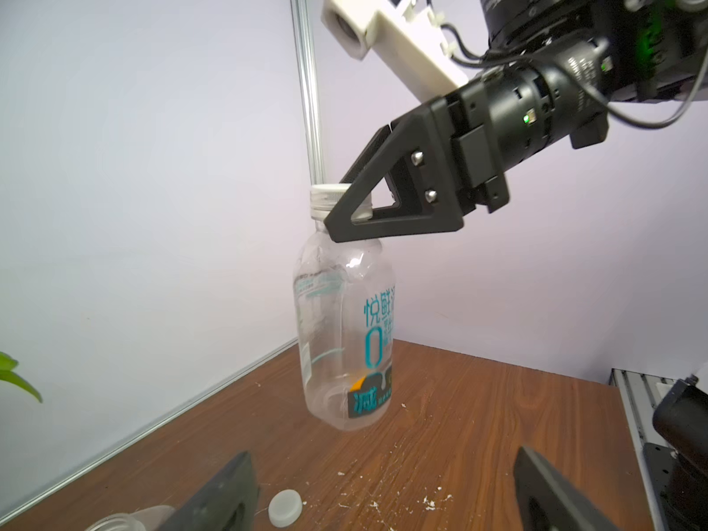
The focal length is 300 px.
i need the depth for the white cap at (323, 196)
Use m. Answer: 0.204 m
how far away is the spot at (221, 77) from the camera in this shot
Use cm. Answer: 59.9 cm
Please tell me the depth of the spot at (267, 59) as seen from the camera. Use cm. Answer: 66.4 cm
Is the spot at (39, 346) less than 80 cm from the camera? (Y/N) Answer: Y
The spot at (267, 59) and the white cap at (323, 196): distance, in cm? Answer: 59.9 cm
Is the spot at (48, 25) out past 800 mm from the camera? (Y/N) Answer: N
